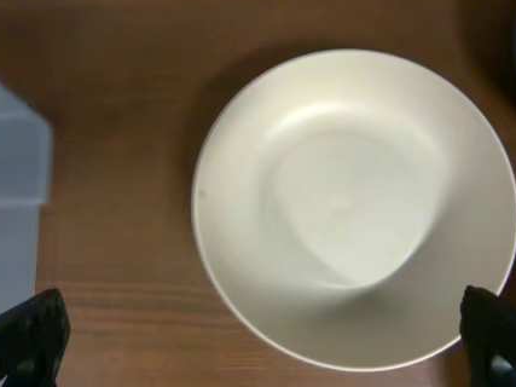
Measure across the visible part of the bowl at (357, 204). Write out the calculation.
True size: about 20.0 cm
Opposite edges: (250, 329), (456, 89)
Apparent size = sqrt((456 - 250)^2 + (329 - 89)^2) = 316 px
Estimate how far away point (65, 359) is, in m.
0.279
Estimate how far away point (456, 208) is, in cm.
27.6
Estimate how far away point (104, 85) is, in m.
0.324
